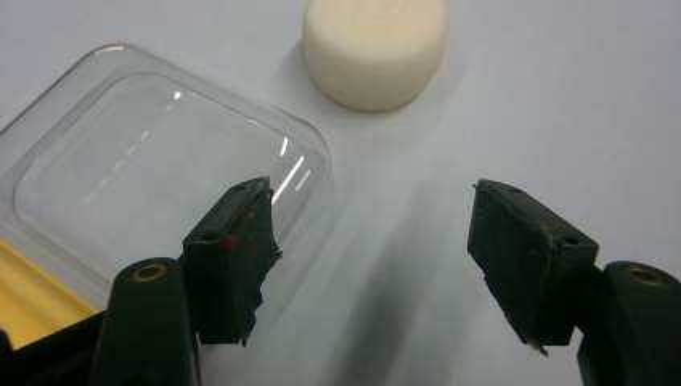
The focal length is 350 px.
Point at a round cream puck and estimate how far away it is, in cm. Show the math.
Position in the image: (375, 47)
Opposite edges: (304, 56), (442, 56)
Size in pixels = 442 - 304 = 138 px
True size ≈ 6.0 cm
Distance from the camera = focal length * true size / size in pixels = 350 * 6.0 / 138 = 15.2 cm
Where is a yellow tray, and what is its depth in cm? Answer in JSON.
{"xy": [28, 296], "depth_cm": 13.5}
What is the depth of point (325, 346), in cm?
13.1
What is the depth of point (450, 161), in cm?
15.9
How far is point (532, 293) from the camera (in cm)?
7.5
